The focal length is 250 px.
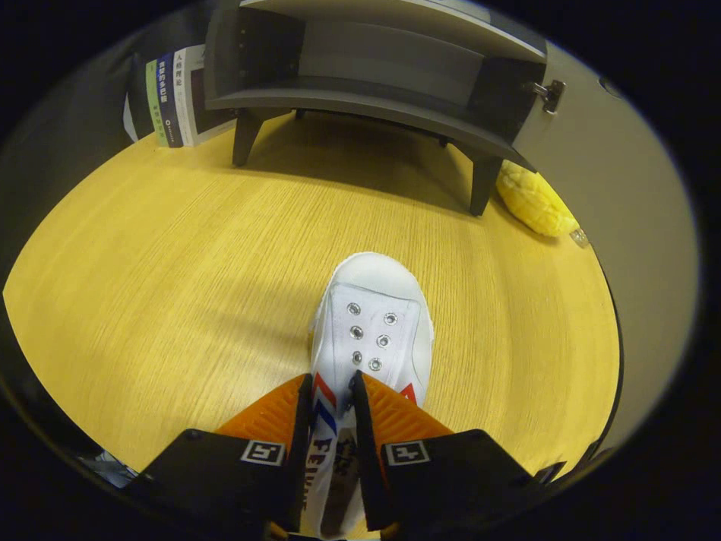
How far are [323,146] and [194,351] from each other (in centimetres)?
36.6

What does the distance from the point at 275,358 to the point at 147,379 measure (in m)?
0.119

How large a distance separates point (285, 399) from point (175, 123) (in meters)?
0.462

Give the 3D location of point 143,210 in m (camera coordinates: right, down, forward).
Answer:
(-0.270, -0.092, 0.216)

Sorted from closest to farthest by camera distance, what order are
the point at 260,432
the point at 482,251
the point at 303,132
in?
1. the point at 260,432
2. the point at 482,251
3. the point at 303,132

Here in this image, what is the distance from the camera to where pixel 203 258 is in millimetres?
200

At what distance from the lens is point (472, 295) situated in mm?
226

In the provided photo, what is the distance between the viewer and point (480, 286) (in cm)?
23.5

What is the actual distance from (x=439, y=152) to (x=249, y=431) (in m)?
0.511

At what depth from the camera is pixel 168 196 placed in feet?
0.771

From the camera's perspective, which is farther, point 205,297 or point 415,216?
point 415,216

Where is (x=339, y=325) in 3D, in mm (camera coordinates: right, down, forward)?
(-12, 36, 139)

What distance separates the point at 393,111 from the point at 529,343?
292 mm

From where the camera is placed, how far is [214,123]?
0.306 meters

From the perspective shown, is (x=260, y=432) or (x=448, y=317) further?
(x=448, y=317)

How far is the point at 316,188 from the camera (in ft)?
0.914

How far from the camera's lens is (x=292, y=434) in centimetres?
7.8

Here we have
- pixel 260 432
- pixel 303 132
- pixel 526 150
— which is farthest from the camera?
pixel 303 132

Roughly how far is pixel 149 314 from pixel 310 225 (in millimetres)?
186

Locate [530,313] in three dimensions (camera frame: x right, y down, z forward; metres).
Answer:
(0.191, 0.051, 0.226)

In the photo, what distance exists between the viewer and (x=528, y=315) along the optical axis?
8.81 inches

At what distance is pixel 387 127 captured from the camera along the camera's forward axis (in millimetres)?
449

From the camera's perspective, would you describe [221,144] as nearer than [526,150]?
No
